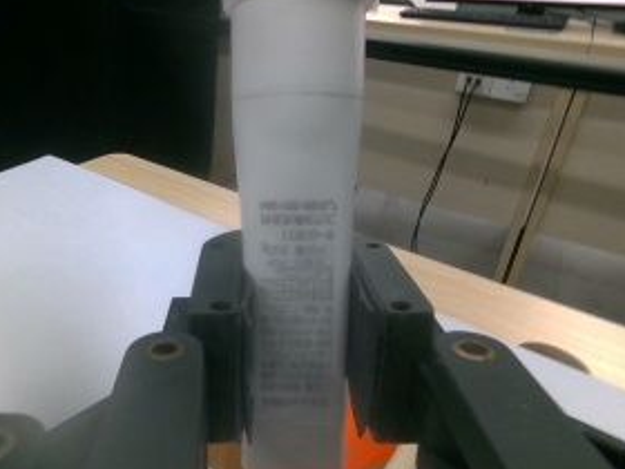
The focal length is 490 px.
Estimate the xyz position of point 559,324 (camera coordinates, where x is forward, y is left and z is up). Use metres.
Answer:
(0.403, -0.190, -0.071)

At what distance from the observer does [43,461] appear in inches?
2.05

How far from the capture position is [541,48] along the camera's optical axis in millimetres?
1124

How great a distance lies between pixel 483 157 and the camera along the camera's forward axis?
4.624 feet

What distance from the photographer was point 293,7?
0.08 meters

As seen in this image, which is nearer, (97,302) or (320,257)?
(320,257)

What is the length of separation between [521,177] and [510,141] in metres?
0.10

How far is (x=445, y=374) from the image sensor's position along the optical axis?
2.67 inches

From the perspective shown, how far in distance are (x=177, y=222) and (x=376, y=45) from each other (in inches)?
27.54

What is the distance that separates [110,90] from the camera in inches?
39.79

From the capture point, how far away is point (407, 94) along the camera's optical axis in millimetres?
1406

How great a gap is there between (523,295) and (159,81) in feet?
3.17

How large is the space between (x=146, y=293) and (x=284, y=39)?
30.3cm

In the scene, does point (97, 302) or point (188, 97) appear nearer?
point (97, 302)

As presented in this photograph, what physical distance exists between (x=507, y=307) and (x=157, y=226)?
30.5cm

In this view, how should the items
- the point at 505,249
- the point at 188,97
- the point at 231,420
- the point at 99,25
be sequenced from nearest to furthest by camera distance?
1. the point at 231,420
2. the point at 99,25
3. the point at 188,97
4. the point at 505,249

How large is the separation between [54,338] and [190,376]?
282 mm

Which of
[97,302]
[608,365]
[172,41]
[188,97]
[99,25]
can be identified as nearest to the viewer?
[97,302]

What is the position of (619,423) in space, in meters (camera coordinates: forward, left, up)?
(0.293, -0.170, -0.106)

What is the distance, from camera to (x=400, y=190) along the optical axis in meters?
1.53

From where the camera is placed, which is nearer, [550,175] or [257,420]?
[257,420]

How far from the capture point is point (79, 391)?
0.858 feet

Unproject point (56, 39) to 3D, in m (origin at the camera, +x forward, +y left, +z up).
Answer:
(0.879, 0.490, 0.376)
